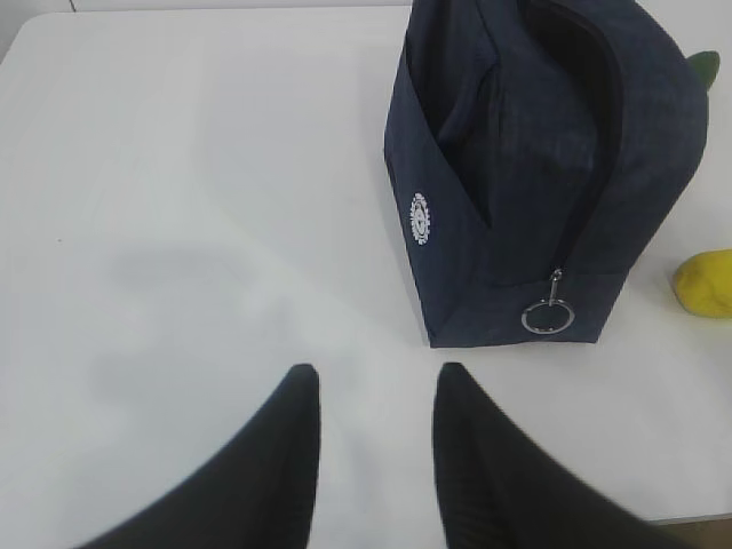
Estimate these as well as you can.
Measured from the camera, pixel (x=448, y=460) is 101 mm away.
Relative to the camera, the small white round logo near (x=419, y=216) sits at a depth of 361 mm.
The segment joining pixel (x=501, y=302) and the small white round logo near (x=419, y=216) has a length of 79 mm.
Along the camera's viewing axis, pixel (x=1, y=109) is 511 mm out.
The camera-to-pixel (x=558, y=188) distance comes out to 270 mm.
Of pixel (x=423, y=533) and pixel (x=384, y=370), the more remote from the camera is pixel (x=384, y=370).
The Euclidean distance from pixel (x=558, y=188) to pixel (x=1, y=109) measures 494 mm.
